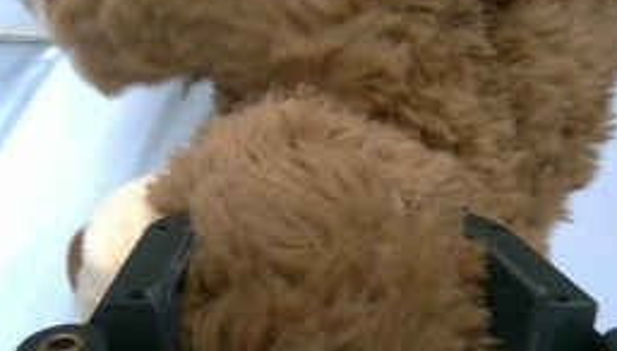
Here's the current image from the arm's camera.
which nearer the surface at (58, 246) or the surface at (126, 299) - The surface at (126, 299)
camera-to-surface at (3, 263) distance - 9.0 inches
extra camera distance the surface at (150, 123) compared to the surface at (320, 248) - 7.3 inches
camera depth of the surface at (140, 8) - 5.6 inches
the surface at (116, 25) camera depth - 5.7 inches
